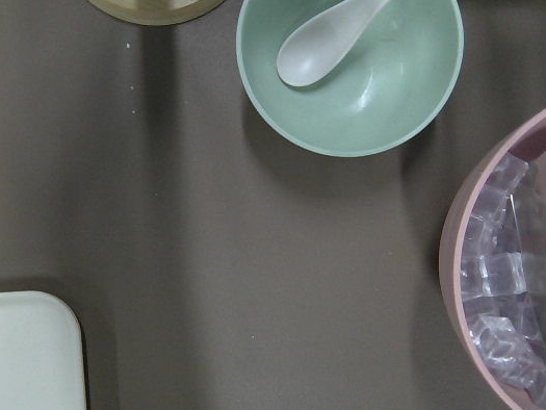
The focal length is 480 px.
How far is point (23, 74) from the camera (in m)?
0.344
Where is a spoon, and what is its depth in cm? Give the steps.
Pixel: (319, 44)
Endpoints: (326, 11), (356, 41)
Apparent size = √((356 - 326)² + (41 - 11)²) = 42 px
True size ≈ 2.8 cm
Depth = focal length × true size / apparent size = 480 × 2.8 / 42 = 32.0 cm
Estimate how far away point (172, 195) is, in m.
0.346
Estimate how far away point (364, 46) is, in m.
0.328
